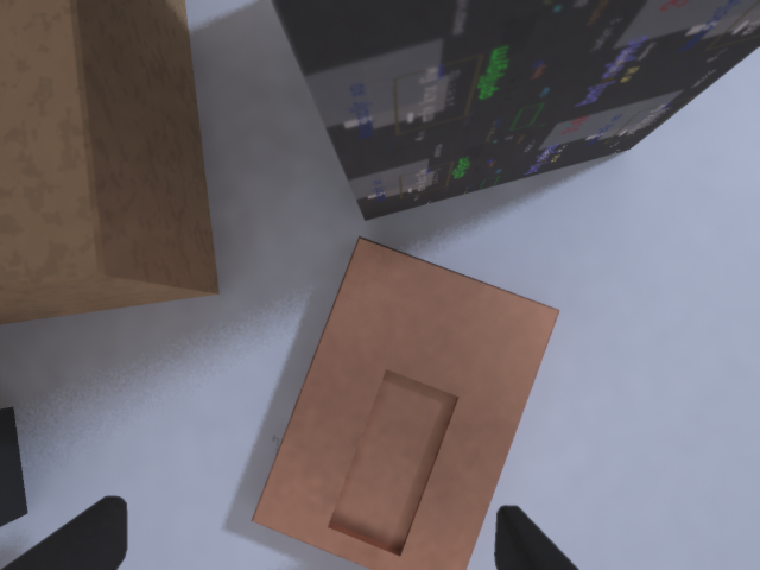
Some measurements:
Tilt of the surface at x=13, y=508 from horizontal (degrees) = 90
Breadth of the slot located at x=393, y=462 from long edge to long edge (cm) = 1.9
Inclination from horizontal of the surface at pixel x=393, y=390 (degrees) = 0
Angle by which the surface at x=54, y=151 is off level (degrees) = 0
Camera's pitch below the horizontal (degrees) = 85
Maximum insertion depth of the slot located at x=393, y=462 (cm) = 0.4
